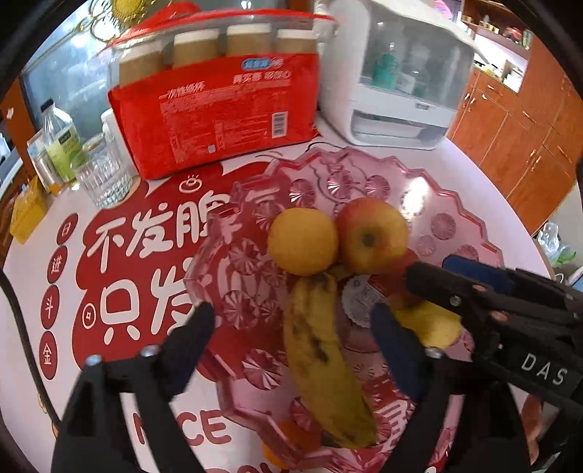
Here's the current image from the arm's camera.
Find a red-yellow apple. Give the pixel, then the depth in cm.
Answer: (372, 236), 16.7 cm
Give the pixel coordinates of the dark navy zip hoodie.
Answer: Not in frame.
distance from point (127, 242) to point (234, 387)?
Answer: 22.1 cm.
